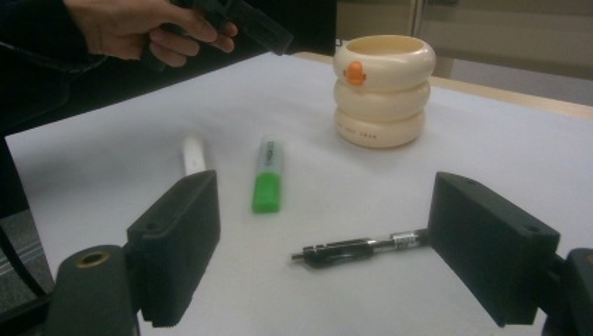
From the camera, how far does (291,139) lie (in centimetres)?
36.7

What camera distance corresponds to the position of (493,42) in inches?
57.12

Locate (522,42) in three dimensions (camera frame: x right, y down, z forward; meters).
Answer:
(1.033, -0.571, 1.375)

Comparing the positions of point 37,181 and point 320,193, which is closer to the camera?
point 320,193

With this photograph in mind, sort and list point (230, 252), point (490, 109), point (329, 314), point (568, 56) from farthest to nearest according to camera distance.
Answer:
point (568, 56) → point (490, 109) → point (230, 252) → point (329, 314)

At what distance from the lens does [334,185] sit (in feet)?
0.955

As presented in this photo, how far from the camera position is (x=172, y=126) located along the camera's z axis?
16.47 inches

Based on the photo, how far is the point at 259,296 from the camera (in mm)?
204

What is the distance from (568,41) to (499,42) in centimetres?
24.7

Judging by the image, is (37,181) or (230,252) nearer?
(230,252)

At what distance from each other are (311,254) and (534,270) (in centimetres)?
16.1

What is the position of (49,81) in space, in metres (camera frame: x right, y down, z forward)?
(-0.242, -0.085, 0.297)

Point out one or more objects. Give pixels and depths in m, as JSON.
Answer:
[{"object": "pen", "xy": [355, 247], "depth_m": 0.218}]

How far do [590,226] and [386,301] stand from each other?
17.3 centimetres

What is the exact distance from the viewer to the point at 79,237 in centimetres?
26.2

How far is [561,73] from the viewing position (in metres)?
1.334

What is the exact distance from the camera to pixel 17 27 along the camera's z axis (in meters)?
0.264

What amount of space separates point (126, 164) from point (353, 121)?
26.3cm
